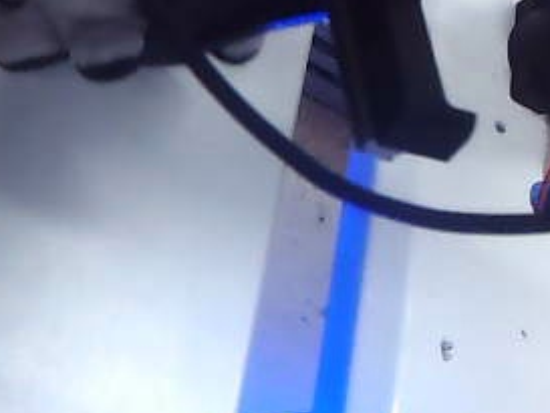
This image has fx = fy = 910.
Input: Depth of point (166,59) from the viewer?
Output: It's about 10.5 in away.
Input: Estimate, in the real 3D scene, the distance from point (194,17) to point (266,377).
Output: Close to 5.0 in.
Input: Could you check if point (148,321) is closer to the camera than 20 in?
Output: Yes
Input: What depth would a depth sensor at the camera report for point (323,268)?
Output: The camera is 13.2 in from point (323,268).
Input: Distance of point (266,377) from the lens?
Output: Looks like 12.1 in.
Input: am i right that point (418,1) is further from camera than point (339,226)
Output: No
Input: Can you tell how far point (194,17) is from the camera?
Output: 9.6 in from the camera.
